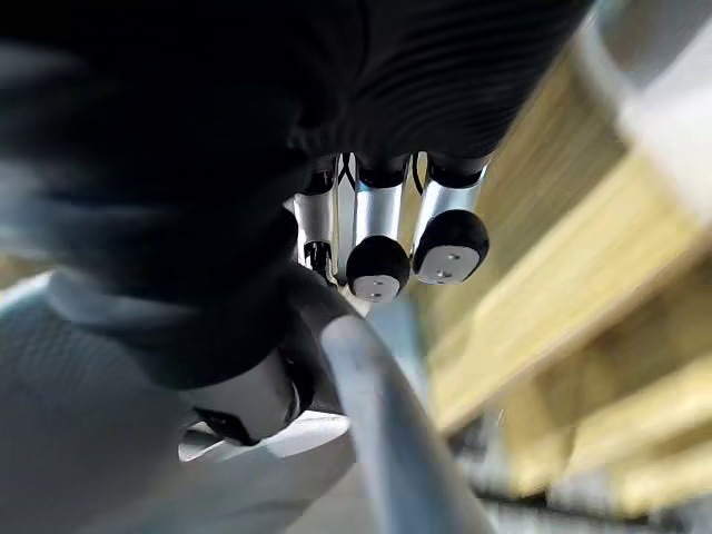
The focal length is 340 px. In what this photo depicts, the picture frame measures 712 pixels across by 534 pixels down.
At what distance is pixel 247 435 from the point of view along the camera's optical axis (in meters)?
0.081

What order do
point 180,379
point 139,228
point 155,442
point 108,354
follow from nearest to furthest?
point 139,228, point 180,379, point 108,354, point 155,442

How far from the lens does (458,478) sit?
4.9 cm

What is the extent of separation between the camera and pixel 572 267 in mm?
226

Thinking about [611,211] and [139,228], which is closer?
[139,228]

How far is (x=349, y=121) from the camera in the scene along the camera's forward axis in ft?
0.204

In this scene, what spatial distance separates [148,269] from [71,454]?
10.7cm

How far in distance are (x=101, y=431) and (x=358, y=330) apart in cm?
10.6

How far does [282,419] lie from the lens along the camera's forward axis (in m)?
0.085

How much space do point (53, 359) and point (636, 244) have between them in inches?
10.64

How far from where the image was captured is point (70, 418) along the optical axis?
0.357 feet

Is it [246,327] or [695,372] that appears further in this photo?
[695,372]

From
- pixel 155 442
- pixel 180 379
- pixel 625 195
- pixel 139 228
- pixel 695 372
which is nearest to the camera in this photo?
pixel 139 228

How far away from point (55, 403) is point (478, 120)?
0.473 feet

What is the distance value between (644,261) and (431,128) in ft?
0.605

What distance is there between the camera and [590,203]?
0.740 feet

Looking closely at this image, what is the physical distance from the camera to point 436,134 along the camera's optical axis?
0.070m

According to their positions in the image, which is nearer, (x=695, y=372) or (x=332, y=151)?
(x=332, y=151)

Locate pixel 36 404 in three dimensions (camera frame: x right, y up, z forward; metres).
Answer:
(-0.097, -0.039, 0.104)

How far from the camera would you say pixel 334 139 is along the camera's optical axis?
66mm

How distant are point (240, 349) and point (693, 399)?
40.1cm

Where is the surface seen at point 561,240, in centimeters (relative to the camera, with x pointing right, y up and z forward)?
(15.5, 2.8, 24.2)

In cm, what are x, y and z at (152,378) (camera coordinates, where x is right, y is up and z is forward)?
(-3.7, -1.9, 6.5)
